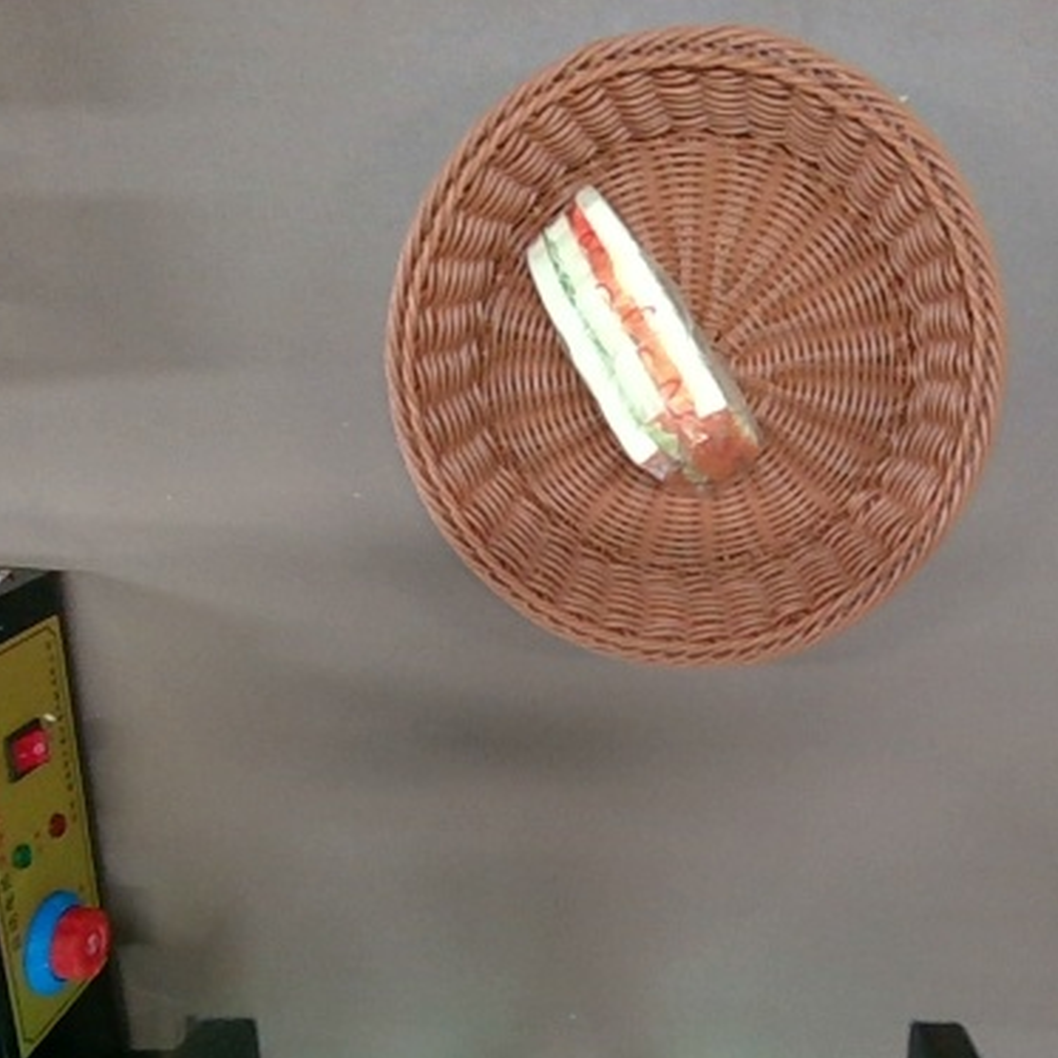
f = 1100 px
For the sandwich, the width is 5.4 centimeters.
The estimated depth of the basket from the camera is 56.9 centimeters.
